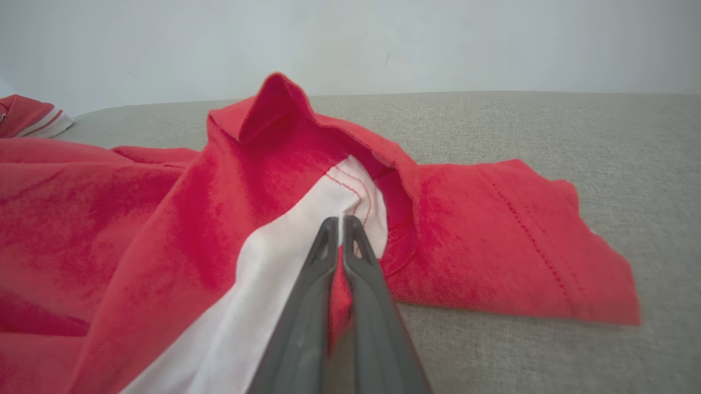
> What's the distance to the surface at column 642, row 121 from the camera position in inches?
8.0 inches
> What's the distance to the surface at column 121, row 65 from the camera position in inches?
23.3 inches
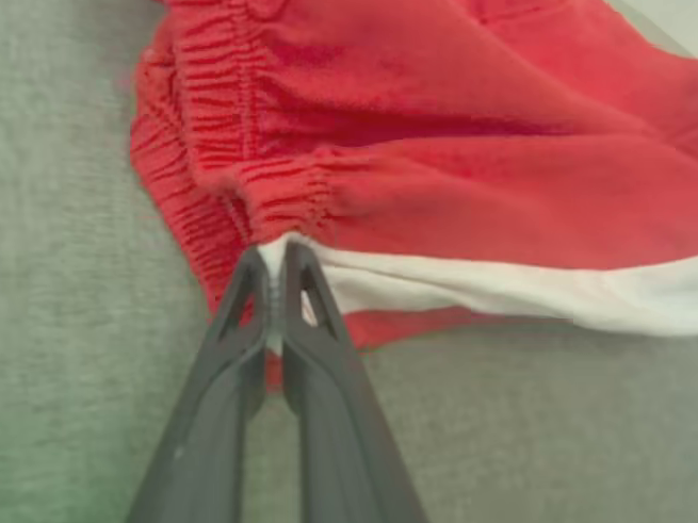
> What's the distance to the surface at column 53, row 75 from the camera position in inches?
5.0 inches
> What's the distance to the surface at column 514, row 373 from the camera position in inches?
6.3 inches
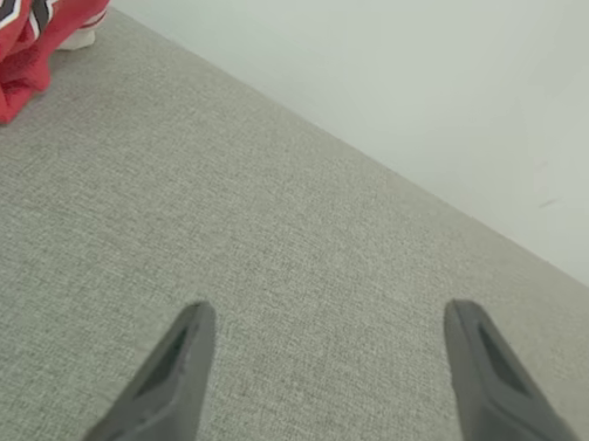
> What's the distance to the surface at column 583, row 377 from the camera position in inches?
13.1 inches
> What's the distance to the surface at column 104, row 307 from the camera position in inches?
8.5 inches
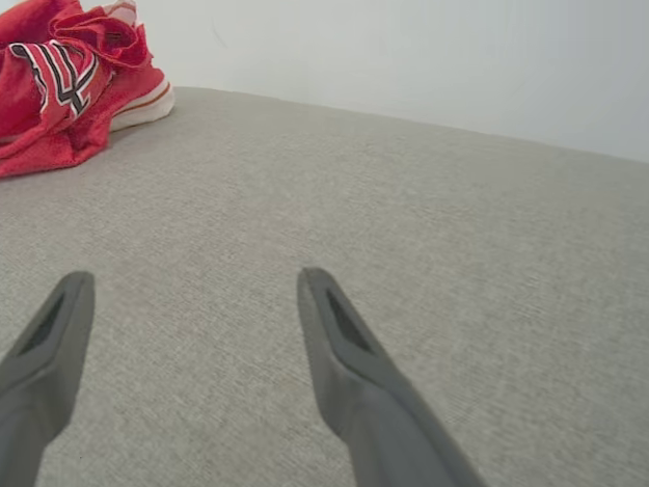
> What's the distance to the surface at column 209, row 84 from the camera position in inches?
31.0 inches
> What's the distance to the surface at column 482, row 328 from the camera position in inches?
8.7 inches
